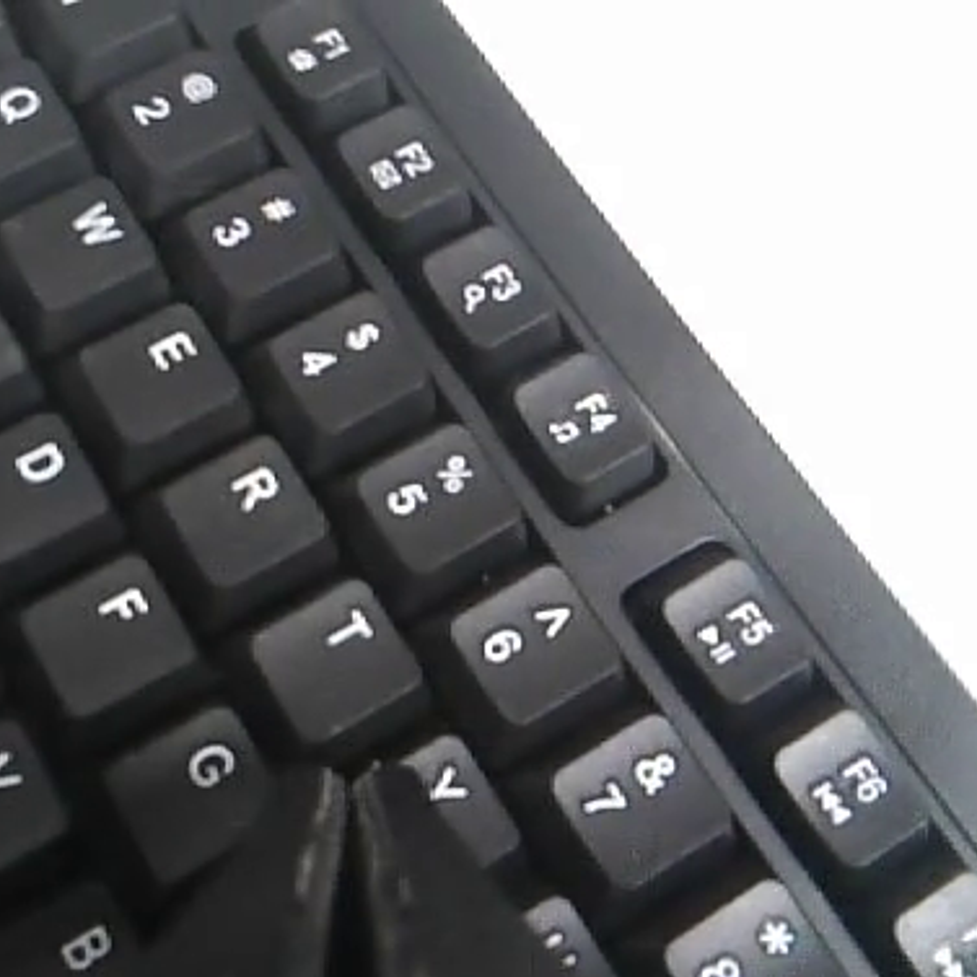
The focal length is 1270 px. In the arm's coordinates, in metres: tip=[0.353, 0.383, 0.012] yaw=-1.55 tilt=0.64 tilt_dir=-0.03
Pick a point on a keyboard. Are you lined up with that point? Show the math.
Keyboard: pixel (58, 421)
Where the gripper would land, going straight down: (342, 927)
Error right in the picture ≈ -0.032 m
Error up in the picture ≈ 0.053 m
Picture right, in the arm's axes = (cos(yaw), sin(yaw)) = (cos(-1.55), sin(-1.55)) = (0.021, -1.000)
Picture up, in the arm's axes = (-sin(yaw), cos(yaw)) = (1.000, 0.021)
Move = error right · picture right + error up · picture up = -0.032 · (0.021, -1.000) + 0.053 · (1.000, 0.021) = (0.052, 0.033) m
Goal = tip + move = (0.353, 0.383) + (0.052, 0.033) = (0.405, 0.416) m
Length of the move = √(0.052² + 0.033²) = 0.062 m
Lined up (within 0.02 m)? 0.062 ≥ 0.02, so no
